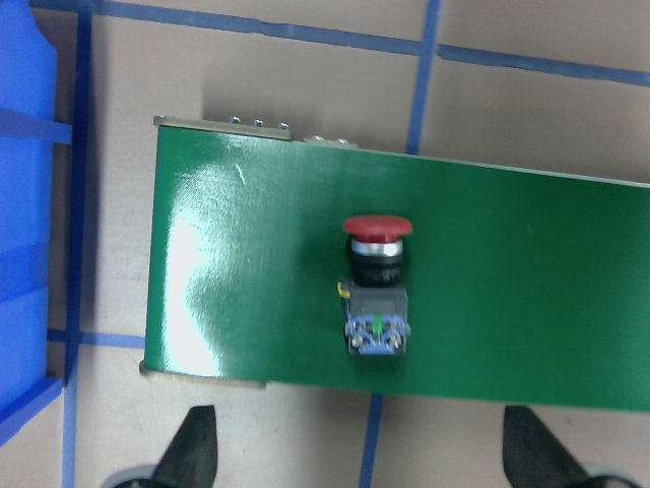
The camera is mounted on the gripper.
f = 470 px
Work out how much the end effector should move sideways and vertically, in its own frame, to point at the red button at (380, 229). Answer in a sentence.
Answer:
In the gripper frame, pointing the fingers straight at the red button at (380, 229) calls for a shift of 1.9 centimetres to the right and 5.4 centimetres up.
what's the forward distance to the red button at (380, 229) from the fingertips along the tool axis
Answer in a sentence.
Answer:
Only counting the approach direction, the red button at (380, 229) is forward of the fingertip plane by 12.5 centimetres.
